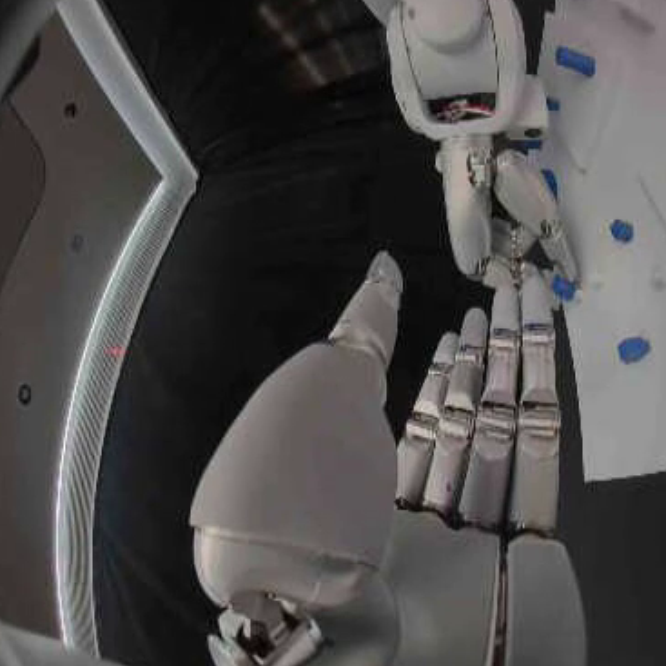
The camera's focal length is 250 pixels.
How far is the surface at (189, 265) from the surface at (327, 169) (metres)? approx 0.876 m
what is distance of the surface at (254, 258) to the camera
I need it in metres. I'd say 1.138 m.
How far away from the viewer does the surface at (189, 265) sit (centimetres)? 129.8 cm from the camera.
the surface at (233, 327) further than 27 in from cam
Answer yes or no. Yes.
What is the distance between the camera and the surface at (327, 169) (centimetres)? Depth: 130.4 cm.
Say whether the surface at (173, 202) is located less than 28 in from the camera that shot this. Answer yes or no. No.
